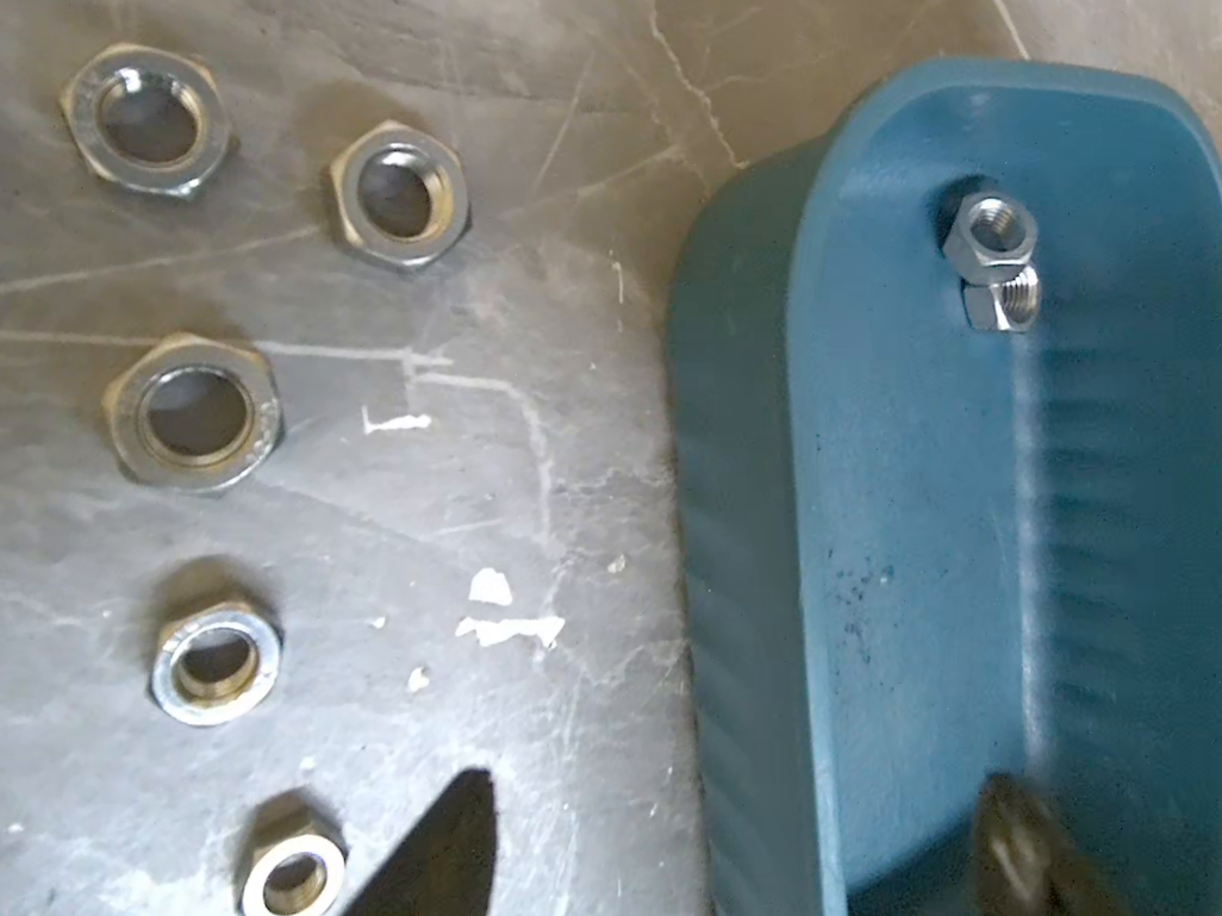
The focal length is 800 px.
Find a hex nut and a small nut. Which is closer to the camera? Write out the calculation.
Hex nut: pixel (990, 241), depth ~ 24.2 cm
Small nut: pixel (148, 122), depth ~ 13.5 cm
Comparison: 13.5 < 24.2
Closer to the camera: small nut
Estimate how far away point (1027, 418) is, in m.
0.267
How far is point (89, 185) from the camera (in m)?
0.131
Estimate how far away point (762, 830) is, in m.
0.163
